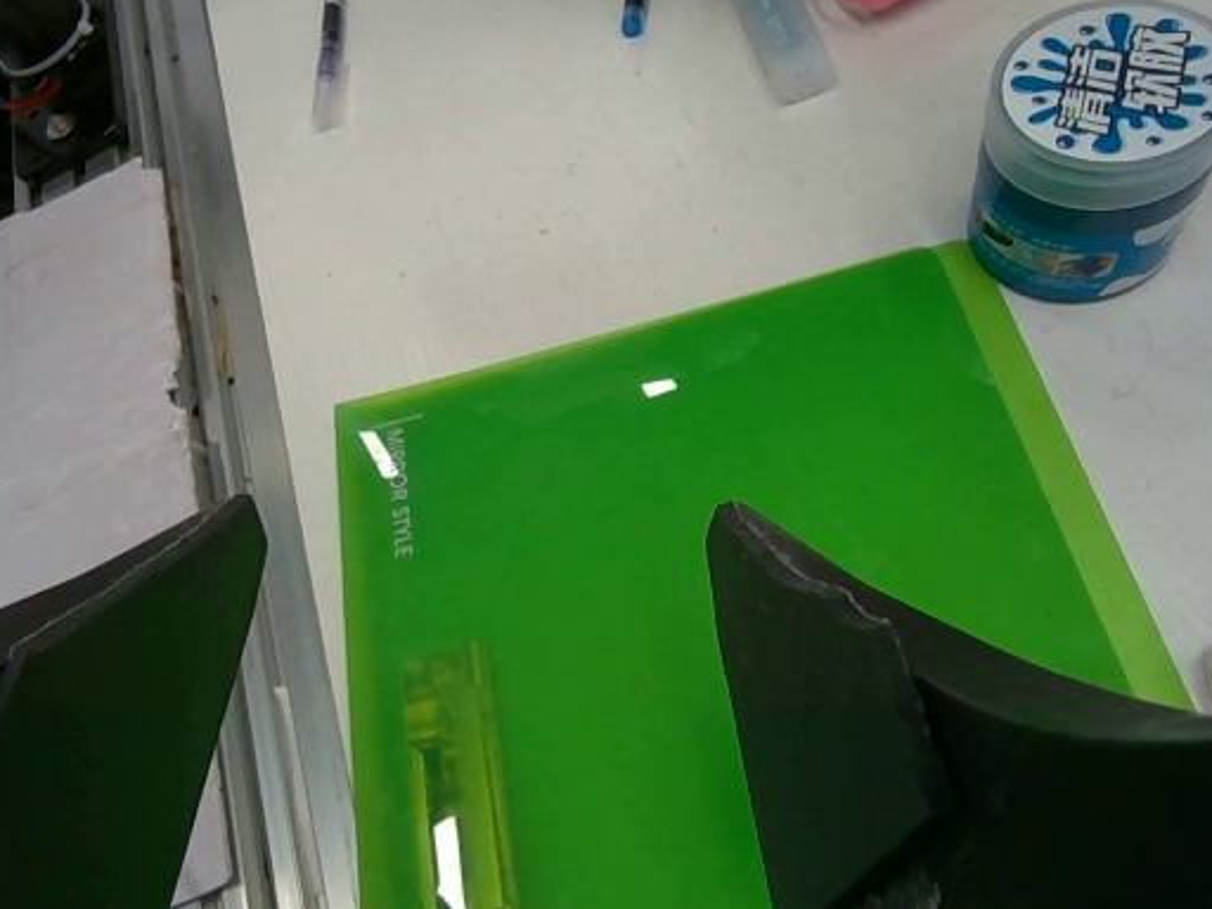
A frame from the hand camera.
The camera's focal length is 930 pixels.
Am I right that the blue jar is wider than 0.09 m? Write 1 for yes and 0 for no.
0
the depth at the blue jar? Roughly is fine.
0.26 m
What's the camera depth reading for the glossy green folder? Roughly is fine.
0.29 m
